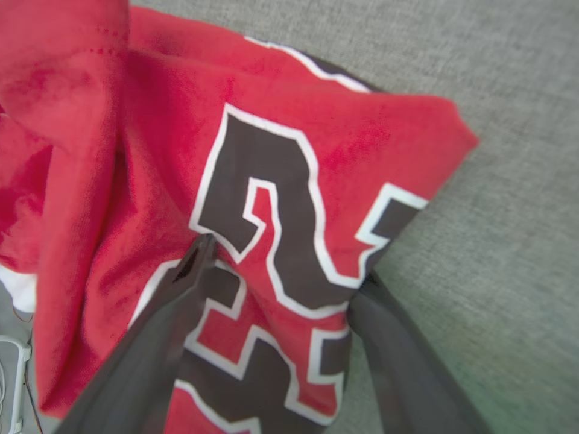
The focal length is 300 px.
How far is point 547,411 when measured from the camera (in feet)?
0.220

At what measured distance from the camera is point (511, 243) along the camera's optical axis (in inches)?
2.65

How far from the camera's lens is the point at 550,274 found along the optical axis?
0.064 m

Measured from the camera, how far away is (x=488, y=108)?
0.216ft

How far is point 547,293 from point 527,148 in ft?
0.101

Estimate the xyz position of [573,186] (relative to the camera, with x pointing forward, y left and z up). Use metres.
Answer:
(0.059, -0.054, 0.006)

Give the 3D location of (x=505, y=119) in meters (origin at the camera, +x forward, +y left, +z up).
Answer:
(0.064, -0.044, 0.020)

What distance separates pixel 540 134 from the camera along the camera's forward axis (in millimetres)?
61

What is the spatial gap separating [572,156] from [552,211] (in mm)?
11

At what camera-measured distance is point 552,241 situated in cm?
6.3

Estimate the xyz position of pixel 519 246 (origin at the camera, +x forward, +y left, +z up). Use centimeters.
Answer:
(6.6, -4.9, -0.6)

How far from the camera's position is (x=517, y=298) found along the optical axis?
68mm

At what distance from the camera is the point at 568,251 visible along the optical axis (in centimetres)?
6.2

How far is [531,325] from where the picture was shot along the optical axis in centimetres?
6.8
